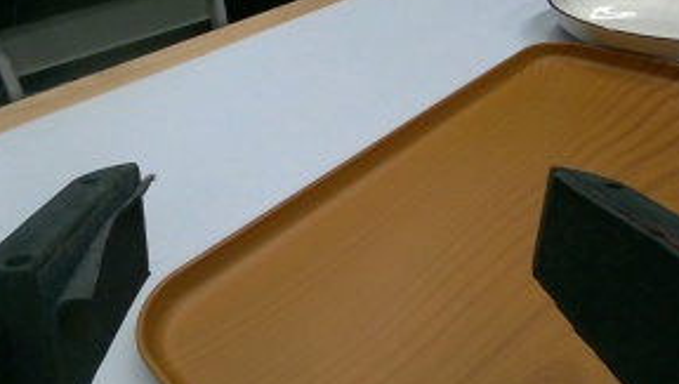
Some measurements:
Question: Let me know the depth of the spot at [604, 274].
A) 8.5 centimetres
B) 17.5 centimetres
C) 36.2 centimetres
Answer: A)

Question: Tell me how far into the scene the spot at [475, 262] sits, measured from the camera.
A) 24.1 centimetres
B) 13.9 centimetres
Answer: A)

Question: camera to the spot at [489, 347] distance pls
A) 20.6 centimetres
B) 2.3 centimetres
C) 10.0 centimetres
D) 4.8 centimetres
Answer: A)

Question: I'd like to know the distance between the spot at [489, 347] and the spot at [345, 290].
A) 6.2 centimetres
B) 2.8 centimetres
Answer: A)

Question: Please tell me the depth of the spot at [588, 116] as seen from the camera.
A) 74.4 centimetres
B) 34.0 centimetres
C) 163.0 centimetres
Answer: B)

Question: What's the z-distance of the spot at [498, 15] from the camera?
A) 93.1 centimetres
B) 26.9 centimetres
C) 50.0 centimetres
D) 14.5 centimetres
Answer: C)

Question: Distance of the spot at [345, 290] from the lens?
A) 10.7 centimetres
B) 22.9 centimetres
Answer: B)

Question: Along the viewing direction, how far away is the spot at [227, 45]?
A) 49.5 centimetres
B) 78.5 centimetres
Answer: A)

